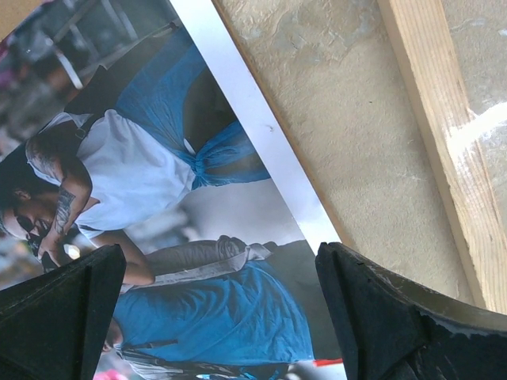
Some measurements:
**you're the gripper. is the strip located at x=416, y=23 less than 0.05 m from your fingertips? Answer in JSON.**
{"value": false}

